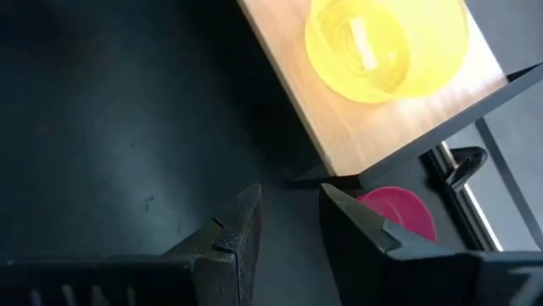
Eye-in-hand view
* **pixel (x=305, y=102) camera depth:** 21 centimeters
* **depth to pixel (x=247, y=223):** 7 centimeters
* **pixel (x=326, y=28) compared to pixel (x=44, y=37), nearer:** pixel (x=326, y=28)
* **real distance pixel (x=450, y=59) to pixel (x=44, y=37):** 43 centimeters
* **depth at pixel (x=166, y=212):** 32 centimeters
